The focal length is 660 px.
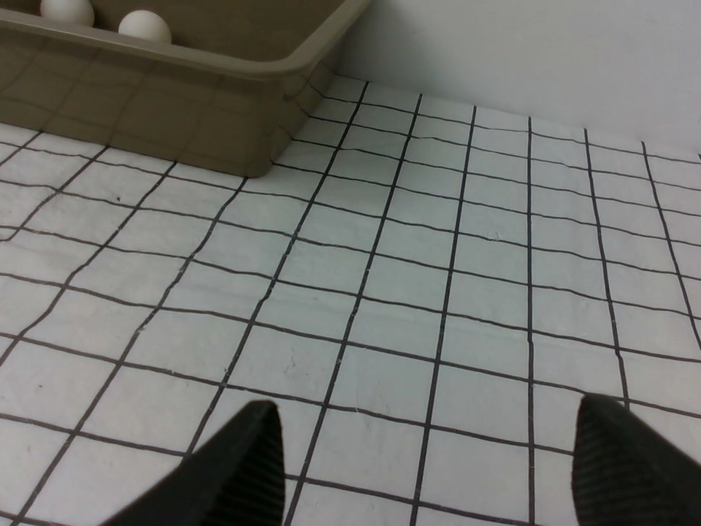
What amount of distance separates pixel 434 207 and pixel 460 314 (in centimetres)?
10.8

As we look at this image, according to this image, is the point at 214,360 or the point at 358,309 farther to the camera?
the point at 358,309

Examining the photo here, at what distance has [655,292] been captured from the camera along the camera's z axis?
396 millimetres

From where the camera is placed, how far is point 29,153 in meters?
0.455

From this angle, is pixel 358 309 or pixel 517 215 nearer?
pixel 358 309

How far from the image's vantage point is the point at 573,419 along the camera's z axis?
31.2 centimetres

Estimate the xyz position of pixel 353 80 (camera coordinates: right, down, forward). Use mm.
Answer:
(3, -164, 601)

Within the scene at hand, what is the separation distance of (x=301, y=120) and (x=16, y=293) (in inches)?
9.42

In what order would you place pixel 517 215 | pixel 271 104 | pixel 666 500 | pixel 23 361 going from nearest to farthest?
pixel 666 500, pixel 23 361, pixel 271 104, pixel 517 215

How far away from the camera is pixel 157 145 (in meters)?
0.453

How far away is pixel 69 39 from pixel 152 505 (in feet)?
1.216

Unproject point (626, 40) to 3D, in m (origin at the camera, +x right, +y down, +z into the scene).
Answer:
(0.220, -0.178, 0.517)

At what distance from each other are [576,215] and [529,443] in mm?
212

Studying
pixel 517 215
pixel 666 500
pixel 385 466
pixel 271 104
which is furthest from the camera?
pixel 517 215

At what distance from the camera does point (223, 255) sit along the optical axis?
0.388 metres

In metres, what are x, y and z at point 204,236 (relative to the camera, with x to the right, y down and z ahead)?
(-0.085, -0.016, 0.400)

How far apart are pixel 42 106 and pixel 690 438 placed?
436mm

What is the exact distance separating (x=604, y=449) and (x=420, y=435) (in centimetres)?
20.6

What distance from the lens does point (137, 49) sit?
1.258 ft

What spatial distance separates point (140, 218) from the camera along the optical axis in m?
0.409

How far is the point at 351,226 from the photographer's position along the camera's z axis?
42.3cm

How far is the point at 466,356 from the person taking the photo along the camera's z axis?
0.340 m
